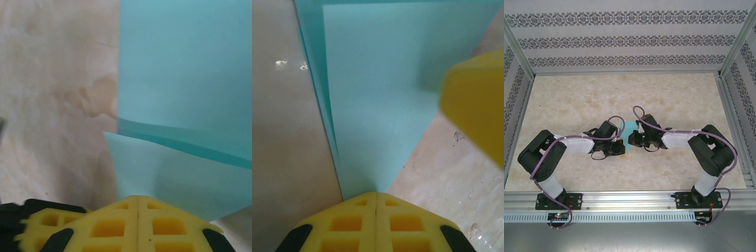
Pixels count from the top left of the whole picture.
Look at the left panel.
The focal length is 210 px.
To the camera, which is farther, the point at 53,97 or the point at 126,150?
the point at 53,97

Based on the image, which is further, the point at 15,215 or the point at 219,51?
the point at 15,215

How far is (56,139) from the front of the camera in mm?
182

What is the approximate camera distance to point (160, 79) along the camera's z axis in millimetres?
104

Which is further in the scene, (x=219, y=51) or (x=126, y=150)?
(x=126, y=150)

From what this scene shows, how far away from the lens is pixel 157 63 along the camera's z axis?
0.104 metres

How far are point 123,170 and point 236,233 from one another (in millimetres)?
68

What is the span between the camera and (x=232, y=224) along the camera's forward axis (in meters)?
0.085

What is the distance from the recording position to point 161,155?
10.7cm

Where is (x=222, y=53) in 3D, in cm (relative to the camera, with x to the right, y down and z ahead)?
(4.0, -3.0, 8.2)

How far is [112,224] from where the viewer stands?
0.234 ft

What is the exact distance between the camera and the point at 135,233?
0.061 metres

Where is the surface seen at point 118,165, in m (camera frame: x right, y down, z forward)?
(-0.005, 0.025, 0.131)

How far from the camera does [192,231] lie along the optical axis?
6.1 cm

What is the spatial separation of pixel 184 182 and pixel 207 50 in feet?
0.203

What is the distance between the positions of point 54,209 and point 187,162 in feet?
0.295

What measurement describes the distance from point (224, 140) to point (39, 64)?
0.555 ft

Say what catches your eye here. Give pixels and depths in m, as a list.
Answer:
- paper (180, 173): 0.101 m
